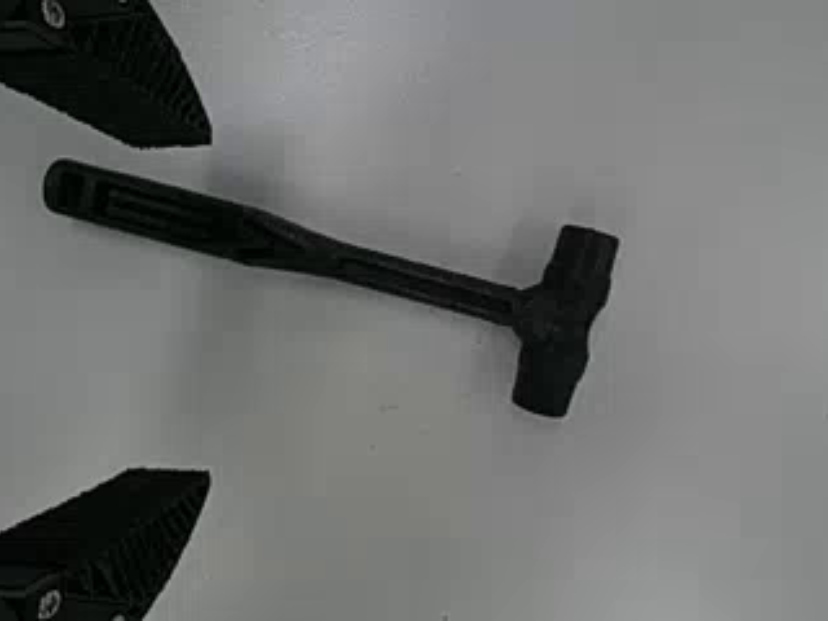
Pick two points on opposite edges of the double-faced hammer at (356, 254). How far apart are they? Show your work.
Physical size ≈ 19.9 cm
Edge pixels: (61, 160), (588, 329)
Size in pixels = √((588 − 61)² + (329 − 160)²) = 553 px
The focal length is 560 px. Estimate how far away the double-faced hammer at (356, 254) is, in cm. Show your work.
Depth = focal length × physical size ÷ size in pixels = 560 × 19.9 ÷ 553 = 20.2 cm
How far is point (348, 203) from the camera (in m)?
0.22
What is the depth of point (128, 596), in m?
0.12
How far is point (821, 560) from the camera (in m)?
0.24
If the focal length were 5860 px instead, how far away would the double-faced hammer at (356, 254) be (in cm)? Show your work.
Depth = focal length × physical size ÷ size in pixels = 5860 × 19.9 ÷ 553 = 210.9 cm
